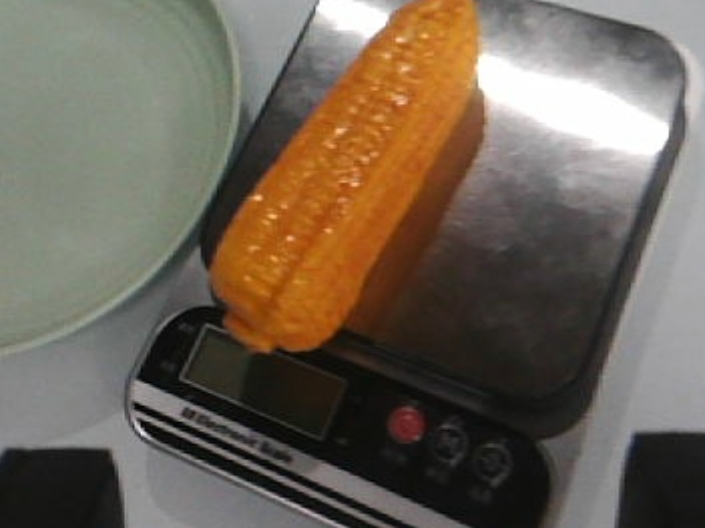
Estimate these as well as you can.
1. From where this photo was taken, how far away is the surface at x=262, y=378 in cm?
33.0
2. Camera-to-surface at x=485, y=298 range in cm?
31.5
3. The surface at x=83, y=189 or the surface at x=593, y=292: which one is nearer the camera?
surface at x=593, y=292
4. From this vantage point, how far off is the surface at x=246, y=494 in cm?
34.0
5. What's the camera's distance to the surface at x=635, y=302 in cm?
34.3
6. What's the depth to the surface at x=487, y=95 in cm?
34.1
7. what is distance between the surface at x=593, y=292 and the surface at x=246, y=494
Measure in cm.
13.5
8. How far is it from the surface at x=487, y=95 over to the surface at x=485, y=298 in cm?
7.4
